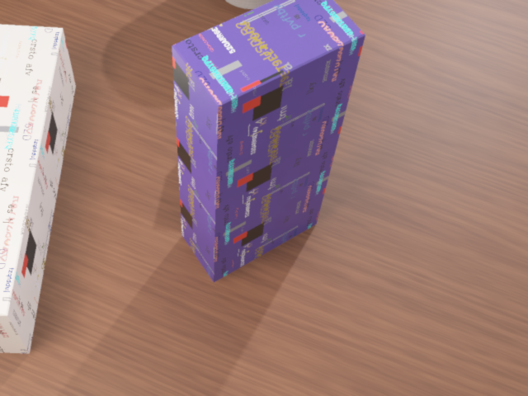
Going straight from the box at x=260, y=125 to the spot at pixel x=360, y=110 covers 22.6 centimeters.
The camera's distance to the spot at pixel x=12, y=379 is greater than its distance to the box at x=260, y=125 by 9.1 centimeters.
Relative to the camera, the spot at pixel x=57, y=230 sits at a depth of 53.7 centimeters.
The spot at pixel x=57, y=230 lies at a distance from the spot at pixel x=12, y=379 of about 10.4 centimeters.
